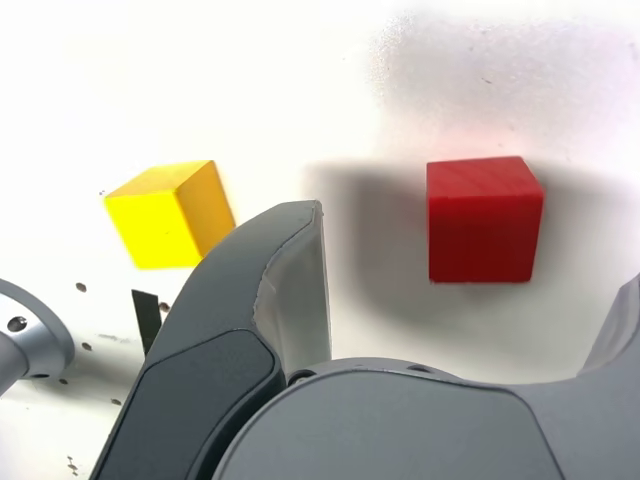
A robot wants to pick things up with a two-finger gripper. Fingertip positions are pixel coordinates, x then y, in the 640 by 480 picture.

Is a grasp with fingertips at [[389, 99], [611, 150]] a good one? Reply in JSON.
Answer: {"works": false, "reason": "slips"}

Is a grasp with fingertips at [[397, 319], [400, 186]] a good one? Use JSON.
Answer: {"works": false, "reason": "finger_hits_object"}

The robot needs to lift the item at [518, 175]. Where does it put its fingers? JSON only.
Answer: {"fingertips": [[401, 209], [549, 205]]}

